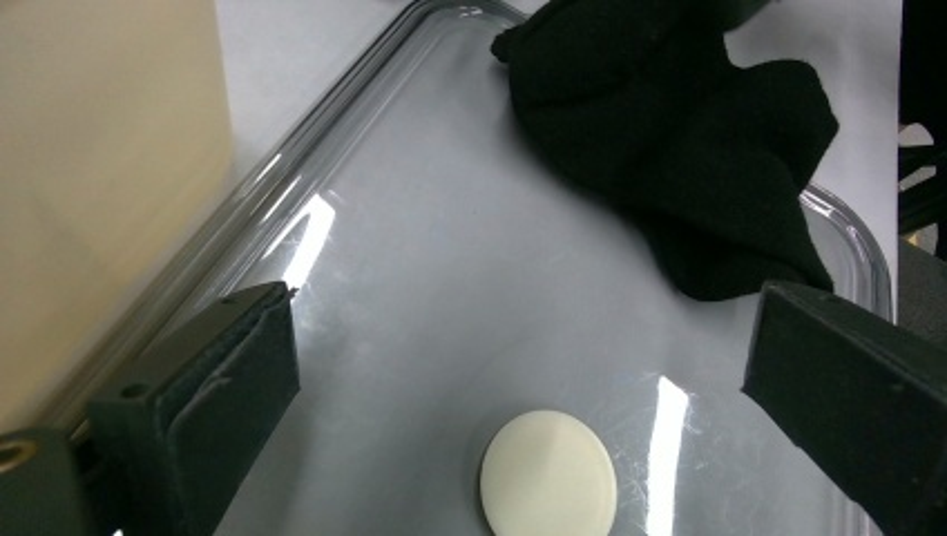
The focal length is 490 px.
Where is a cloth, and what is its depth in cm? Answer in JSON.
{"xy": [682, 144], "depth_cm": 15.4}
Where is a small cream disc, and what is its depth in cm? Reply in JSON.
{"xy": [548, 472], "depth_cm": 11.7}
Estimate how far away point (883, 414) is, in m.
0.061
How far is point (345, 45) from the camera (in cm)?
15.9
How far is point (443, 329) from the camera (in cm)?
12.9
